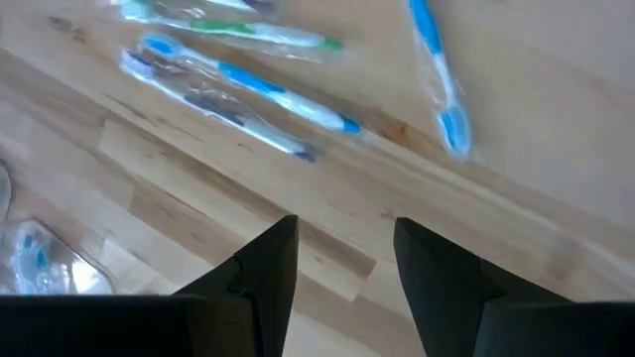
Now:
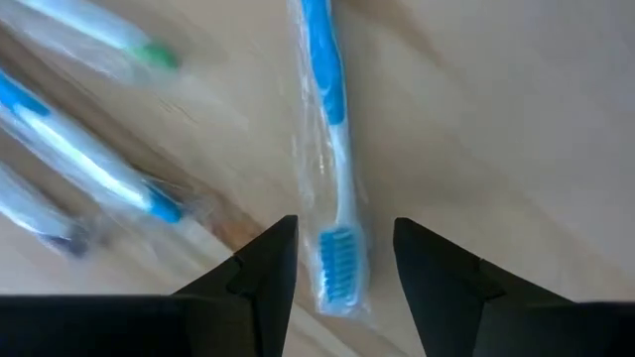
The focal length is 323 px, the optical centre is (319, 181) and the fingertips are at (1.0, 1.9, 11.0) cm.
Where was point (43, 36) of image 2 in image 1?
[269, 51]
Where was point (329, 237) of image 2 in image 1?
[446, 114]
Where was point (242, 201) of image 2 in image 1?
[390, 112]
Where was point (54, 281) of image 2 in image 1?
[302, 179]
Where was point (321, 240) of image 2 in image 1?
[442, 115]
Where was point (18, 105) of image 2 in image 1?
[268, 90]
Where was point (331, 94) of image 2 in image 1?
[431, 38]
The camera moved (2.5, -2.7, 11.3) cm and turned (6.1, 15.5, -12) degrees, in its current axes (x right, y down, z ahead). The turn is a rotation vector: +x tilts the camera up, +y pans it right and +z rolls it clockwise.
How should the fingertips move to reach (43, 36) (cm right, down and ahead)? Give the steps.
In image 1: (269, 51)
Lens distortion: small
Corrected for the turn = (269, 51) rotated by (-6.1, -15.5, 12) degrees = (204, 65)
Parallax in x = 204 - 43 = 161 px
Pixels from centre = 204 - 319 = -115 px
Depth = (focal length * move right - pixels from centre * move ahead) / parallax = (323 * 2.5 - (-115) * 11.3) / 161 = (807.5 - (-1299.5)) / 161 = 2107 / 161 = 13.1 cm
Right of the camera ≈ -11.4 cm
Down from the camera ≈ -6.0 cm
Offset = (right, down, depth) - fingertips = (-11.4, -6.0, 13.1) - (1.0, 1.9, 11.0) = (-12.4, -7.9, 2.1) cm
Between the fingers? no
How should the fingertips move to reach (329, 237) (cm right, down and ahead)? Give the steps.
In image 1: (446, 114)
Lens distortion: small
Corrected for the turn = (446, 114) rotated by (-6.1, -15.5, 12) degrees = (359, 169)
Parallax in y = 169 - 237 = -68 px
Pixels from centre = 169 - 181 = -12 px
Depth = (focal length * move down - pixels from centre * move ahead) / parallax = (323 * (-2.7) - (-12) * 11.3) / (-68) = (-872.1 - (-135.6)) / (-68) = -736.5 / (-68) = 10.8 cm
Right of the camera = (x - centre x) * depth / focal length = (329 - 319) * 10.8 / 323 = 0.3 cm
Down from the camera = (y - centre y) * depth / focal length = (237 - 181) * 10.8 / 323 = 1.9 cm
Offset = (right, down, depth) - fingertips = (0.3, 1.9, 10.8) - (1.0, 1.9, 11.0) = (-0.7, 0.0, -0.2) cm
Between the fingers? yes
